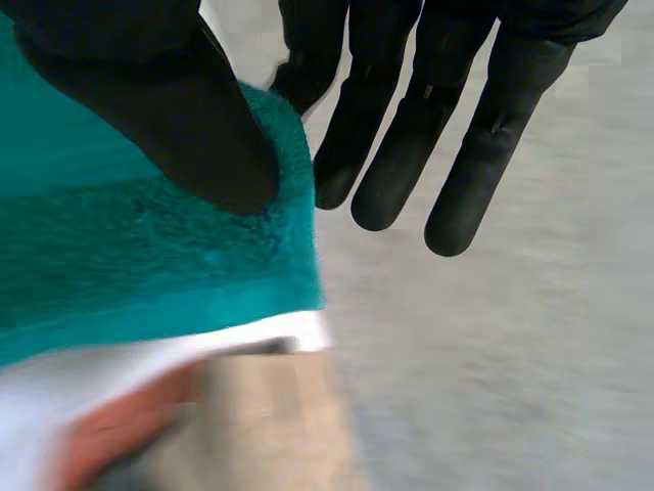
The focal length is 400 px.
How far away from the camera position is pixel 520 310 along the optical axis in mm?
544

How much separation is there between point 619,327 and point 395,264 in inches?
11.49

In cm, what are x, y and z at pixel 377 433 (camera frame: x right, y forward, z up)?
(9.1, 67.4, -32.1)

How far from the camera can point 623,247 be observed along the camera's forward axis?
481 millimetres

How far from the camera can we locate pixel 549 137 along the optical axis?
489mm

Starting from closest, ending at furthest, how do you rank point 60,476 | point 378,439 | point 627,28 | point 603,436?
point 60,476 → point 627,28 → point 603,436 → point 378,439

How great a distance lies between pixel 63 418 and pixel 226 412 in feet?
0.392

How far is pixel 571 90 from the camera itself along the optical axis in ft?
1.547

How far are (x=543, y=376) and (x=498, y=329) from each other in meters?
0.086

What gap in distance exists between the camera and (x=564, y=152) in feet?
1.593

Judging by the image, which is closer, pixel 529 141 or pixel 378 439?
pixel 529 141

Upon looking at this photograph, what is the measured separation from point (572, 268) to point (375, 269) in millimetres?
260

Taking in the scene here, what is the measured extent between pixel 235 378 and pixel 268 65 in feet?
1.644

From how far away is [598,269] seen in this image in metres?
0.497

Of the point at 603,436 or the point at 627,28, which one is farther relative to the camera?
the point at 603,436

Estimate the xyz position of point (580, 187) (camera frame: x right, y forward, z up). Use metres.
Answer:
(0.313, 0.486, 0.066)

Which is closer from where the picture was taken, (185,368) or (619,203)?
(185,368)

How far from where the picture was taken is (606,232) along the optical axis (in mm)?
485

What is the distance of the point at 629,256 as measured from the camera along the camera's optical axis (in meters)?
0.480

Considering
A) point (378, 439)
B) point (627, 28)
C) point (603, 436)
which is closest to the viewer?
point (627, 28)

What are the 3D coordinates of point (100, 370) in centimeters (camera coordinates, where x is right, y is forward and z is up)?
(-16.7, 30.0, -9.7)

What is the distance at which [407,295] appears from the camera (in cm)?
60.3

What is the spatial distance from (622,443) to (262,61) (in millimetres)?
730
